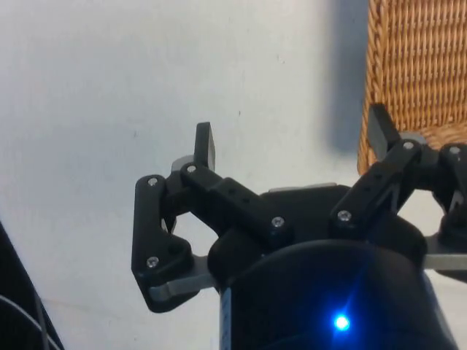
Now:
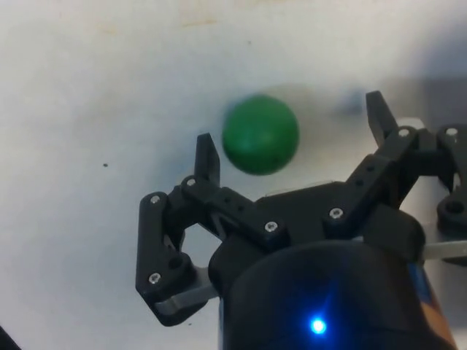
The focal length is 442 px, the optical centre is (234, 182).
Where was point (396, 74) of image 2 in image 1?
out of view
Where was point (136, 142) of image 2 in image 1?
out of view
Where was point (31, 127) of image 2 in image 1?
out of view
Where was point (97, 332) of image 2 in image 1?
[49, 138]
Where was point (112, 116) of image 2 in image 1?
out of view
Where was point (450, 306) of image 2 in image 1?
[341, 127]
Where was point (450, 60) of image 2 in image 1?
out of view
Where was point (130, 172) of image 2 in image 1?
out of view
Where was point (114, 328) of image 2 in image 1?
[66, 134]
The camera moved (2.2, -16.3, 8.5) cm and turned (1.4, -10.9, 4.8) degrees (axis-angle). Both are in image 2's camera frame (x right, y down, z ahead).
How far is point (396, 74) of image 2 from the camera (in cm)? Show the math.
In image 1: out of view, so can't triangulate
Estimated depth: about 23.9 cm
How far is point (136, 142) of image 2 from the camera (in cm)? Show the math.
In image 1: out of view, so can't triangulate
Estimated depth: about 27.5 cm
